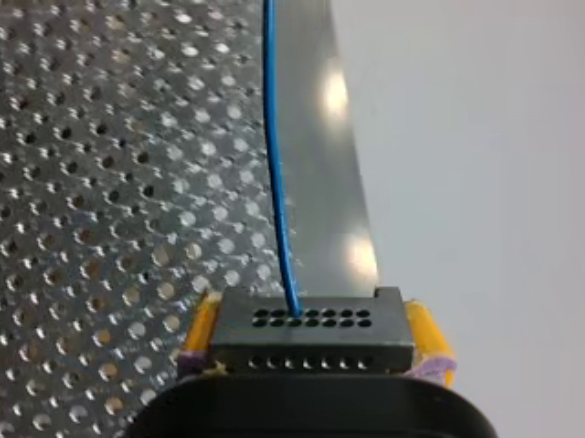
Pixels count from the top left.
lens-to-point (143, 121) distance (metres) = 0.33
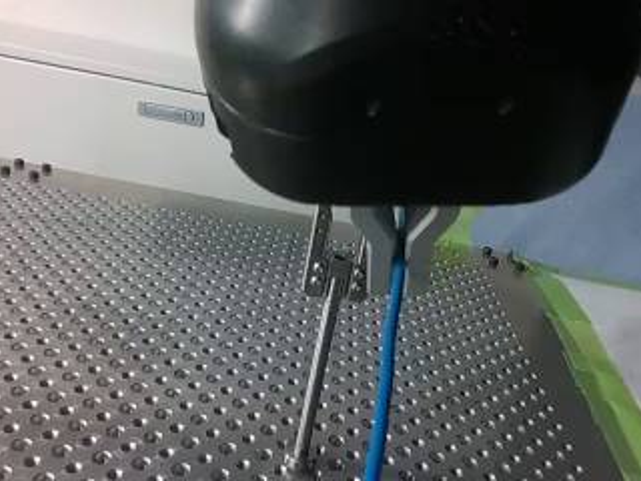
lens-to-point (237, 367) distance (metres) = 0.40
